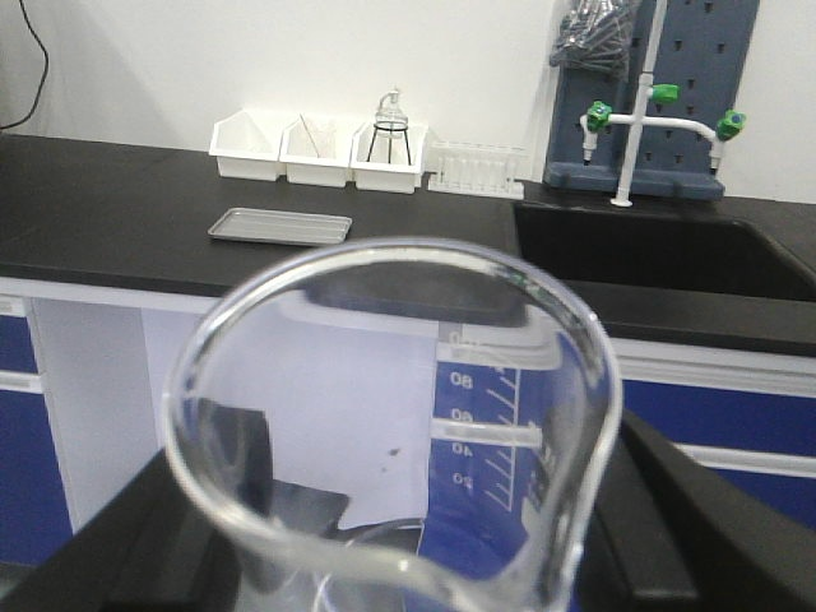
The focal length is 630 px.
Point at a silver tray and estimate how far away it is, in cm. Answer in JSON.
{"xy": [242, 223], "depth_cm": 116.7}
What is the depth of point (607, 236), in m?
1.41
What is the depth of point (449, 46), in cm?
149.1
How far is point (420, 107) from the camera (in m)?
1.55
